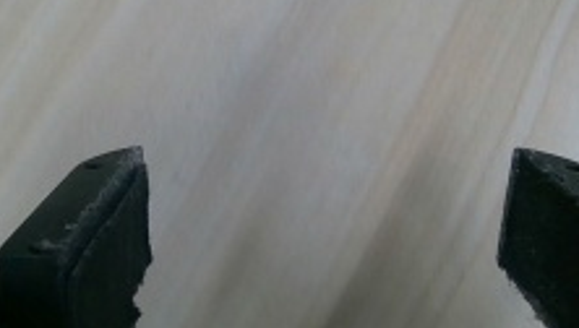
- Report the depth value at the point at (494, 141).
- 14cm
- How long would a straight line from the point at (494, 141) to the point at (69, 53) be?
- 11cm
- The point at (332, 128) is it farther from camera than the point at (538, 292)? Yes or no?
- yes
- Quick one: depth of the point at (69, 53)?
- 15cm
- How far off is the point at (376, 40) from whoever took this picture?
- 15cm
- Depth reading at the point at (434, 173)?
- 14cm
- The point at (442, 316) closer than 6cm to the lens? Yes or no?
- no
